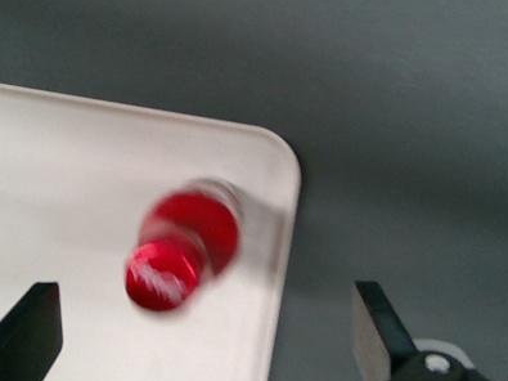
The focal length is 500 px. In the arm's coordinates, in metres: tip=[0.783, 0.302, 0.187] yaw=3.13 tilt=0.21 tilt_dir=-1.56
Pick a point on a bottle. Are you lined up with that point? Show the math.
Bottle: at (166, 273)
Going straight down, the gripper lands at: (210, 260)
Gap right in the picture: about -0.016 m
Gap up in the picture: about -0.001 m
Picture right, in the arm's axes = (cos(yaw), sin(yaw)) = (cos(3.13), sin(3.13)) = (-1.000, 0.012)
Picture up, in the arm's axes = (-sin(yaw), cos(yaw)) = (-0.012, -1.000)
Move = gap right * picture right + gap up * picture up = -0.016 * (-1.000, 0.012) + (-0.001) * (-0.012, -1.000) = (0.016, 0.001) m
Goal = tip + move = (0.783, 0.302) + (0.016, 0.001) = (0.799, 0.303) m
Length of the move = sqrt(0.016^2 + 0.001^2) = 0.016 m
Lined up (within 0.02 m)? 0.016 < 0.02, so yes
